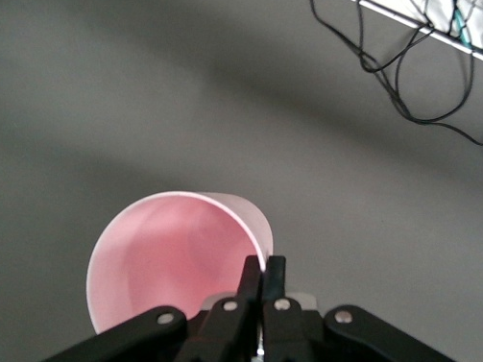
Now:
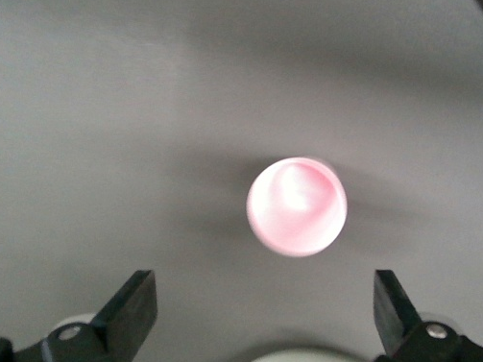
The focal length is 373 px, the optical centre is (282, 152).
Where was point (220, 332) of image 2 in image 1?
hidden
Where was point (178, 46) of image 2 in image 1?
[202, 76]
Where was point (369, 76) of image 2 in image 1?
[322, 123]
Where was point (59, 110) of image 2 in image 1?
[97, 99]
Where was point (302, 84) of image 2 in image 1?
[281, 120]
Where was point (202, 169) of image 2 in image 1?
[201, 162]
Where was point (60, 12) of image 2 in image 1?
[115, 30]
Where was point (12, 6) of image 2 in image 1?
[75, 15]
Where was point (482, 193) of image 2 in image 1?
[374, 205]
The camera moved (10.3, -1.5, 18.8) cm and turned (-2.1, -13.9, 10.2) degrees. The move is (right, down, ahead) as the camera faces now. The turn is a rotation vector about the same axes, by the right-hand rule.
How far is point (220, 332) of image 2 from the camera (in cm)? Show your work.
Match in image 1: hidden, so can't triangulate
Estimated depth ≈ 41.1 cm
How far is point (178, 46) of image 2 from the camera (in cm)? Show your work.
Match in image 1: (202, 76)
Lens distortion: small
With the camera's turn undone = (202, 76) rotated by (2.1, 13.9, -10.2) degrees = (280, 71)
Parallax in x = 280 - 178 = 102 px
Pixels from centre = 280 - 282 = -2 px
Depth = (focal length * move right - pixels from centre * move ahead) / parallax = (373 * 10.3 - (-2) * 18.8) / 102 = (3841.9 - (-37.6)) / 102 = 3879.5 / 102 = 38.0 cm
